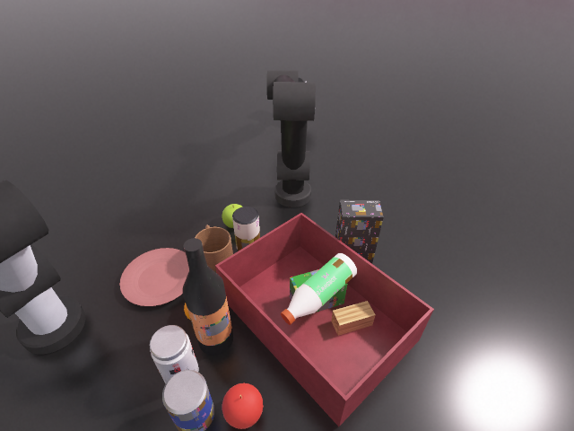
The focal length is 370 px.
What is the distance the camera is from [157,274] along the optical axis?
3.087 feet

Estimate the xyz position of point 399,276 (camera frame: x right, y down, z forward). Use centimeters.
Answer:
(28.6, 15.4, 94.3)

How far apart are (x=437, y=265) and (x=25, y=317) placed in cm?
94.3

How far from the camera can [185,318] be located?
33.56 inches

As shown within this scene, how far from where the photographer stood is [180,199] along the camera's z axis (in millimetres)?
1163

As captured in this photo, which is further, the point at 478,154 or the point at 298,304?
the point at 478,154

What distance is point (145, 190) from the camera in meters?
1.196

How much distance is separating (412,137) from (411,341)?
918 millimetres

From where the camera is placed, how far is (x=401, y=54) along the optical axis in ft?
6.928

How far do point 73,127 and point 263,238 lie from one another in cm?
109.1

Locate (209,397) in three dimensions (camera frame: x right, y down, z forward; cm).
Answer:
(-13.6, 31.9, 65.3)

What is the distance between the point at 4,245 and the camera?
0.514 metres

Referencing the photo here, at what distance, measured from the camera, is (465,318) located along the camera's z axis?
2.800 ft

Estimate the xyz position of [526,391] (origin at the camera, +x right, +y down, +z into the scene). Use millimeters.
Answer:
(471, 347, 732)

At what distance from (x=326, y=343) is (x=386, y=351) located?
0.128 meters

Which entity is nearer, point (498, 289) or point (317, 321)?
point (317, 321)

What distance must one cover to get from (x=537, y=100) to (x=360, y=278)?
1.431 metres

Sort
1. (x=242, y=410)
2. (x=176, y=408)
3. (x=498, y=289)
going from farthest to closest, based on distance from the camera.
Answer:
(x=498, y=289) → (x=242, y=410) → (x=176, y=408)

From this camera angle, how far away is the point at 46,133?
1460 millimetres

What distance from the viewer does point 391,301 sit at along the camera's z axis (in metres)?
0.816

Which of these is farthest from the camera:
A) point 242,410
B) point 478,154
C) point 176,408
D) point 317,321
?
point 478,154

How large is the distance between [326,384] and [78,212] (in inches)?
35.31
